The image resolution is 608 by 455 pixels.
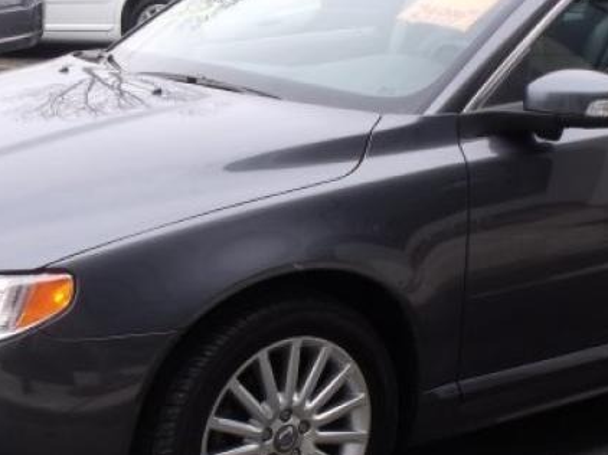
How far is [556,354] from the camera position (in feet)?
14.1

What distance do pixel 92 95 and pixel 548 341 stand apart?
58.2 inches

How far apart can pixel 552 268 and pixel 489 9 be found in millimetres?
744

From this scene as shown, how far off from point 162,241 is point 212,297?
0.57 ft

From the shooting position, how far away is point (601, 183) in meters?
4.27

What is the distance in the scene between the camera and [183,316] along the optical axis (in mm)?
3509

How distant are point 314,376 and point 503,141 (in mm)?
834

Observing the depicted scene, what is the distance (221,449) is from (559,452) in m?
1.43

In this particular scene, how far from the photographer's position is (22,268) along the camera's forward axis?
11.2ft

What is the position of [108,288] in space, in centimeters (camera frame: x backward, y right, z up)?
(-345, -44, -14)

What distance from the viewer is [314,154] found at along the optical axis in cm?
387

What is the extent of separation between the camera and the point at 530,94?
3970mm

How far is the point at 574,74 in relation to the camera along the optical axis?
13.1 ft

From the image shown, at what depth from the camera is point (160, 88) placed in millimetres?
4477

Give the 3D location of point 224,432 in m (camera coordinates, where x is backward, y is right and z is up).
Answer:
(-3.70, -0.19, -0.50)

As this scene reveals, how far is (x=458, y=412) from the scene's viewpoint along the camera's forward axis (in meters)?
4.14

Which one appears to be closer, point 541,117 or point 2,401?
point 2,401

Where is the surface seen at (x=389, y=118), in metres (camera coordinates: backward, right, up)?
(-4.03, 0.22, 0.28)

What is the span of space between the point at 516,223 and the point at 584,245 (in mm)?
268
